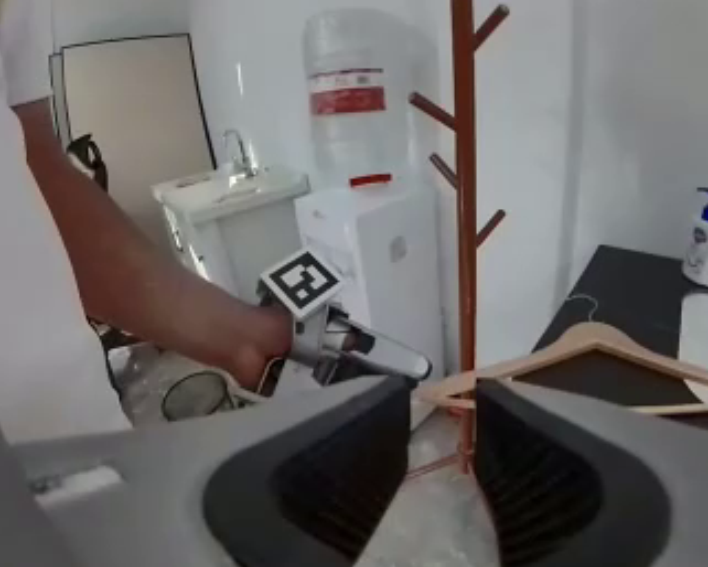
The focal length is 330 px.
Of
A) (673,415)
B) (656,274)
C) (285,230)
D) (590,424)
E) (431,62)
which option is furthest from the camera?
(285,230)

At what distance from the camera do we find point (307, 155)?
4.313 ft

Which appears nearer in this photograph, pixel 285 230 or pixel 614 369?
pixel 614 369

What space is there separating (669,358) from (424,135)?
0.77 meters

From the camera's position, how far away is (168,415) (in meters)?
1.08

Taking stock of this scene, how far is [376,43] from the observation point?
25.83 inches

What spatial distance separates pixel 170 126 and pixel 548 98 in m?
2.42

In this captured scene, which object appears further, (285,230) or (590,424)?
(285,230)

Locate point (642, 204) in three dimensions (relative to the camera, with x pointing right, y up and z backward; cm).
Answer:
(56.0, 13.5, -48.1)

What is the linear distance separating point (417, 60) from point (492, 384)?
0.88 m

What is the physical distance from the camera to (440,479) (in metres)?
0.99

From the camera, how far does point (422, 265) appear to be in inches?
37.19

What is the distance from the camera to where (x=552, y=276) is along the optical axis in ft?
2.36

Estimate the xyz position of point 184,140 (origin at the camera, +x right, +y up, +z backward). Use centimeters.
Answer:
(-123.9, 94.0, -219.1)

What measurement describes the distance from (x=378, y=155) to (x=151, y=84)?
7.085 ft

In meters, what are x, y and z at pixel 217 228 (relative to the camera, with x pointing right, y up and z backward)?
(-0.521, 0.192, -1.263)

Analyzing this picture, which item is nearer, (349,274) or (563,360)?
(563,360)

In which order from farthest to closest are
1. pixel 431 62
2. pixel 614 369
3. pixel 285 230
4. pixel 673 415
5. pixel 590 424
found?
pixel 285 230, pixel 431 62, pixel 614 369, pixel 673 415, pixel 590 424

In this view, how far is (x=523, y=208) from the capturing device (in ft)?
2.29

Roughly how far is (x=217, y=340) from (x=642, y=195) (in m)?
0.73

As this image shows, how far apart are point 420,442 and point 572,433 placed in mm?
1218

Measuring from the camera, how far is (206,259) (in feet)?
4.49

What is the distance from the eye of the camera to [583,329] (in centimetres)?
39.5
